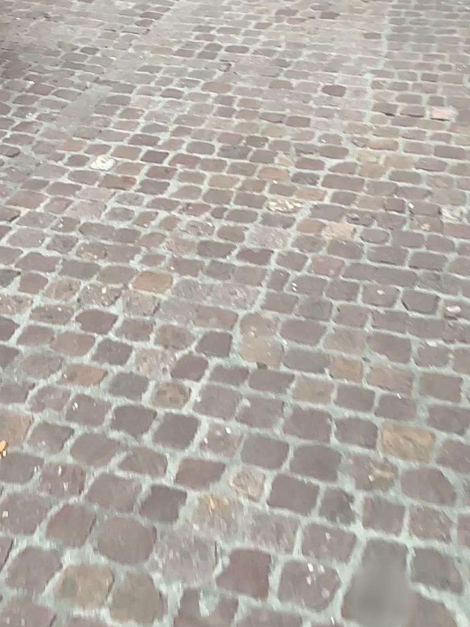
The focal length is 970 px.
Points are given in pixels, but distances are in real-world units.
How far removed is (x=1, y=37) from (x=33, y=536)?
9.49ft

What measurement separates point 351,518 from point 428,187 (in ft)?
4.85

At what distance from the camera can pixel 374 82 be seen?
387cm

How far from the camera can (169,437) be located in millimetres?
2147

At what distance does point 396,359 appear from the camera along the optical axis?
2.38 metres

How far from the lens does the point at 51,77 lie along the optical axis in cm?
383

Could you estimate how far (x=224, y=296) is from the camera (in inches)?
102

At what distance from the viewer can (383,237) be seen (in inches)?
113

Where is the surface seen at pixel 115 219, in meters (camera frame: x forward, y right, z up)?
(2.93, -0.37, 0.29)

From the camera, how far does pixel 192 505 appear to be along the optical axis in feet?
6.51

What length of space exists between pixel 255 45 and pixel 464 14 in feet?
3.55

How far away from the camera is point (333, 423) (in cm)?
220

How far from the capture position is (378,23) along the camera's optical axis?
14.6 ft

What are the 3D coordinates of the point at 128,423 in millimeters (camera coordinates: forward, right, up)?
(2179, -237, -243)

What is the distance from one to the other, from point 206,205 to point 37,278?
63cm

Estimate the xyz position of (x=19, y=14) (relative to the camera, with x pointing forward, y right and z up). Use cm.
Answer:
(442, -102, 142)
